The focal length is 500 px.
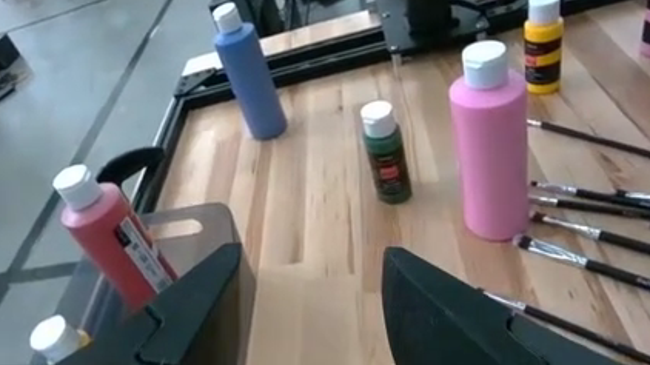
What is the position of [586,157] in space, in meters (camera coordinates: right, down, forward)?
(0.231, -0.022, 0.472)

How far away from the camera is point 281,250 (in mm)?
478

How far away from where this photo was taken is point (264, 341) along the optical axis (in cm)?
40.6

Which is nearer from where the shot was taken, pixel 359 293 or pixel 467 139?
pixel 467 139

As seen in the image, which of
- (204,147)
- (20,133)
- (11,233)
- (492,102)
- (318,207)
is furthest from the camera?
(20,133)

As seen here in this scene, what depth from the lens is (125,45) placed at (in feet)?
11.93

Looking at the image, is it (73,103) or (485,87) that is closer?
(485,87)

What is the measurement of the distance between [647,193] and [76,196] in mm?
448

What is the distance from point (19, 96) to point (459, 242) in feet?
12.94

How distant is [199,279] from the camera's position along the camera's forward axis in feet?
0.28

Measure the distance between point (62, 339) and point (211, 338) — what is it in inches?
7.75

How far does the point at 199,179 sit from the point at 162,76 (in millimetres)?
2639

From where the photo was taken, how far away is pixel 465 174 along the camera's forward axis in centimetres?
40.2

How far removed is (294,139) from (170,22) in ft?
11.61

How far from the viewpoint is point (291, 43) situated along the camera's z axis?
0.81 metres

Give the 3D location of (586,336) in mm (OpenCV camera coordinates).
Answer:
(172, 103, 349)

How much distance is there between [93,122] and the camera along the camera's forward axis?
2816 mm

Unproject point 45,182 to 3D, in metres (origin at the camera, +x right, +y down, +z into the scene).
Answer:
(-1.450, -0.001, 2.437)

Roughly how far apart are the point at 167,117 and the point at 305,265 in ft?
1.23

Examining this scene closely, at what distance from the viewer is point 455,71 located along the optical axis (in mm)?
634

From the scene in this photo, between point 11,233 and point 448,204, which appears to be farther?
point 11,233

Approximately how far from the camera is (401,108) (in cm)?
60.4

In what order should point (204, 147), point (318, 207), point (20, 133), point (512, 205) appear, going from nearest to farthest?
point (512, 205) < point (318, 207) < point (204, 147) < point (20, 133)
